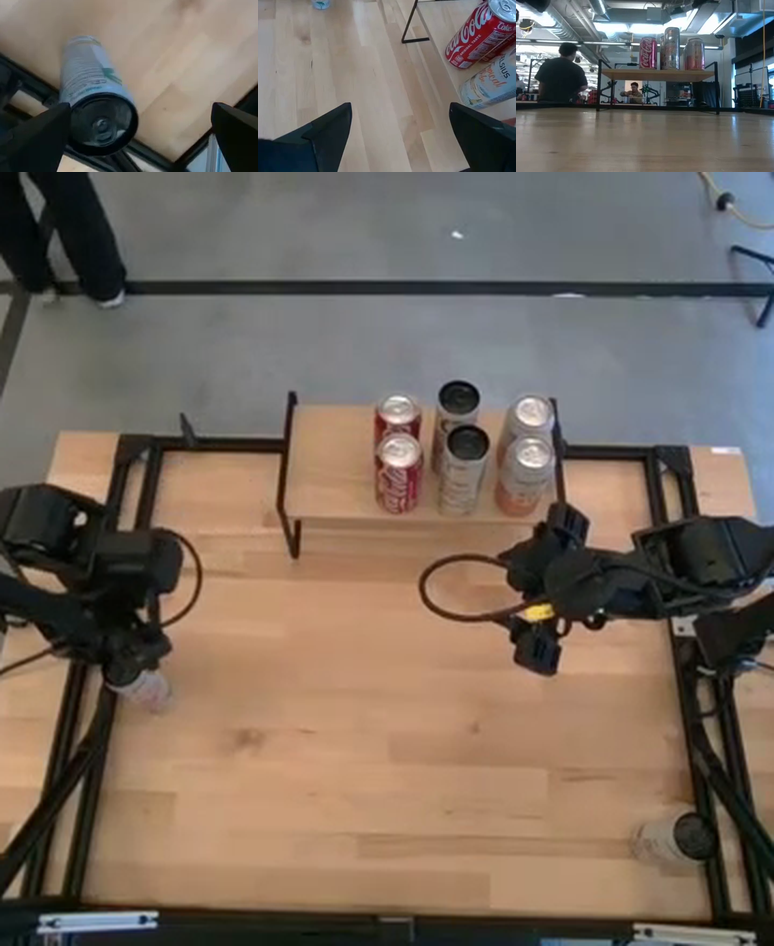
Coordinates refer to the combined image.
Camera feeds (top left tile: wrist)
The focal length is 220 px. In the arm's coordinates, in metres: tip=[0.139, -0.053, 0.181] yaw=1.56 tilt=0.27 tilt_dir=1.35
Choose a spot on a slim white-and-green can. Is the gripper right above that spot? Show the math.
Slim white-and-green can: pixel (93, 95)
Spot straight below the gripper: (86, 30)
Error right in the image ≈ -0.017 m, after correcting for the viewing angle (in raw pixels, the point is right of the landing spot)
Error up in the image ≈ -0.009 m
Image right, in the arm's axes = (cos(yaw), sin(yaw)) = (cos(1.56), sin(1.56)) = (0.011, 1.000)
Image up, in the arm's axes = (-sin(yaw), cos(yaw)) = (-1.000, 0.011)
Move = error right · image right + error up · image up = -0.017 · (0.011, 1.000) + (-0.009) · (-1.000, 0.011) = (0.009, -0.017) m
Target = tip + move = (0.139, -0.053) + (0.009, -0.017) = (0.148, -0.070) m
Distance to move = √(0.009² + (-0.017)²) = 0.019 m
Lined up (within 0.02 m)? 0.019 < 0.02, so yes
